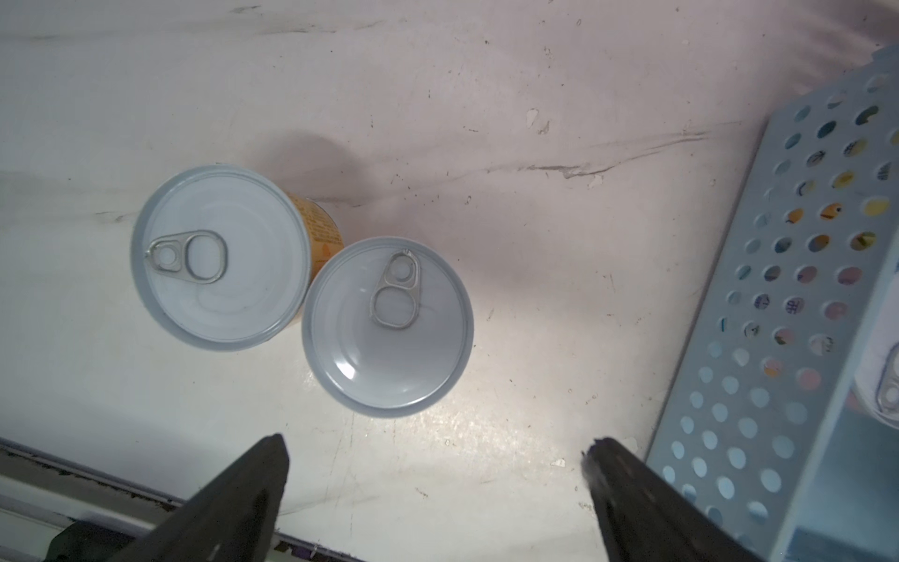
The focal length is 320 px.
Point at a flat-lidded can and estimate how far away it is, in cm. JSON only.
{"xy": [388, 319], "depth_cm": 13.8}
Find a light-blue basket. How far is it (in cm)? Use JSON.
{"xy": [810, 254], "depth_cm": 14.8}
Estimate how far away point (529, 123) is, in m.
0.195
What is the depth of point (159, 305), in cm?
13.5
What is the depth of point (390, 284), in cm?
13.7
